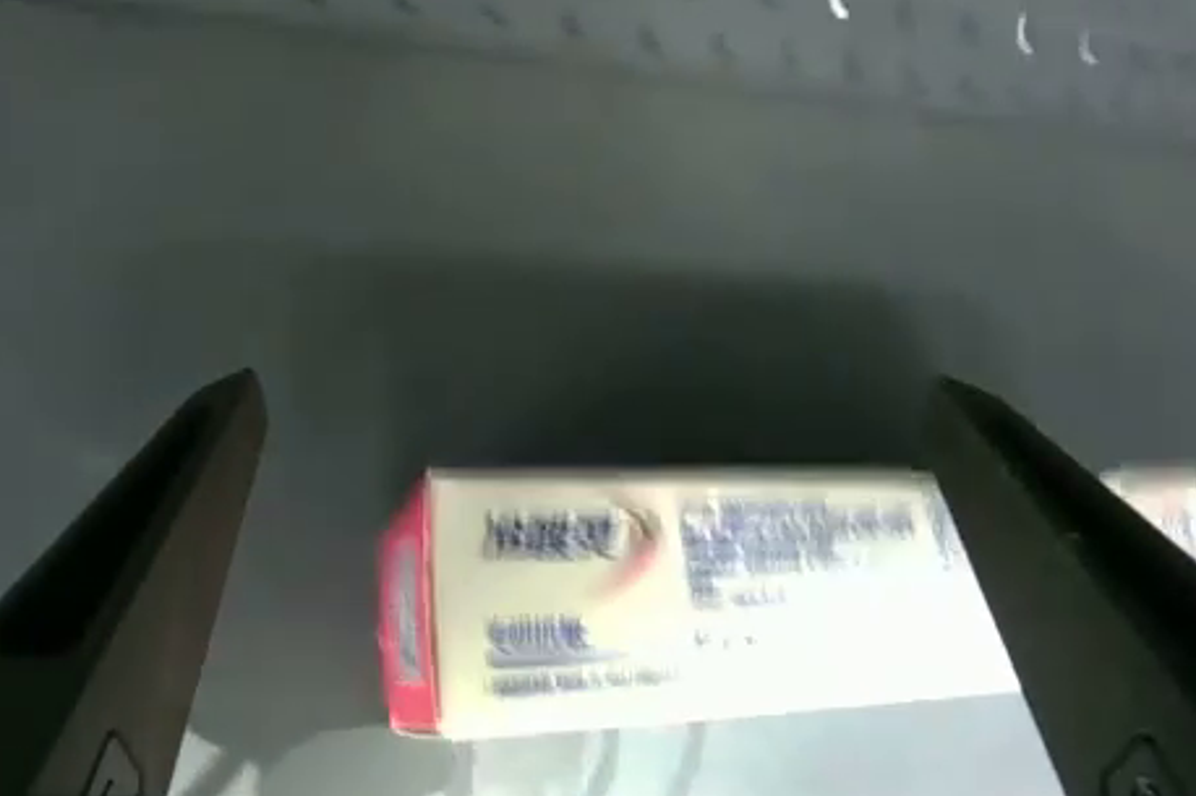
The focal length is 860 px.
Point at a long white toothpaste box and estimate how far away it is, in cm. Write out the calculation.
Location: (635, 596)
Edge pixels: (698, 473), (698, 719)
Size in the image = 719 - 473 = 246 px
True size ~ 4.3 cm
Distance from the camera = focal length * true size / size in the image = 860 * 4.3 / 246 = 15.0 cm
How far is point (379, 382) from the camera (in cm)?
20.6
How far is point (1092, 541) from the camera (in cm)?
9.2
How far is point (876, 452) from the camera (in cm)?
24.4
